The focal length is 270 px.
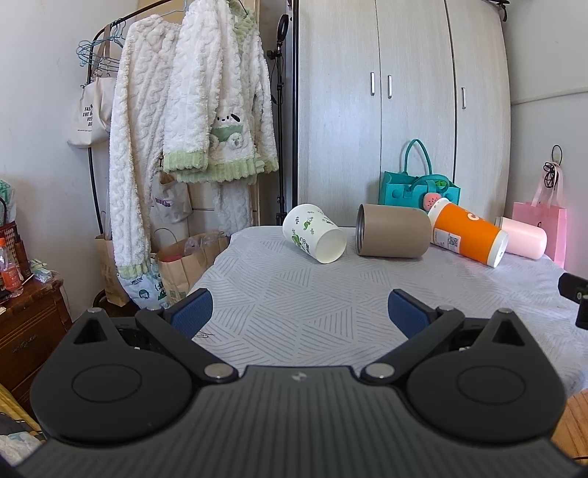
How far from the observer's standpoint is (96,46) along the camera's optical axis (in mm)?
800

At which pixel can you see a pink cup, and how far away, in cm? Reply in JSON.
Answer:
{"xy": [524, 243], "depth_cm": 36.7}

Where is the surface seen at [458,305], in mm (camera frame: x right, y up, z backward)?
(182, -88, -262)

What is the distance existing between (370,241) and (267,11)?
1318 mm

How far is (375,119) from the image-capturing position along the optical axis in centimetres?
101.2

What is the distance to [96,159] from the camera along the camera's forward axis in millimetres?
1046

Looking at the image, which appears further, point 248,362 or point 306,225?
point 306,225

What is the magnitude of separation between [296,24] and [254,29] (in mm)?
159

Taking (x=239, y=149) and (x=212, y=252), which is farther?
(x=212, y=252)

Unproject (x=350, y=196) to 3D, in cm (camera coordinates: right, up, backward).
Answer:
(21.6, 12.6, -110.8)

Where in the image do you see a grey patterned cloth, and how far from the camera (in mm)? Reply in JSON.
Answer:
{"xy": [331, 305], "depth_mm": 277}

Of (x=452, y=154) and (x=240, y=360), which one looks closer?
(x=240, y=360)

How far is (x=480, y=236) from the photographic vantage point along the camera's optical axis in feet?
1.151

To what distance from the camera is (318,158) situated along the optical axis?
1.068m

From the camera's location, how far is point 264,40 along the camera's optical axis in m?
1.132

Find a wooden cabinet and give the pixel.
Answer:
(26, 331)

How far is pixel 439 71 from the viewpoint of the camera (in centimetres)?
92.7

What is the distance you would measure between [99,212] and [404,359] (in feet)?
4.831

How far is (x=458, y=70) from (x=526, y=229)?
94.0cm

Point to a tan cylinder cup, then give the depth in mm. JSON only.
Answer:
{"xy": [393, 235], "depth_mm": 361}

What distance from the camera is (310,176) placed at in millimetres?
1090
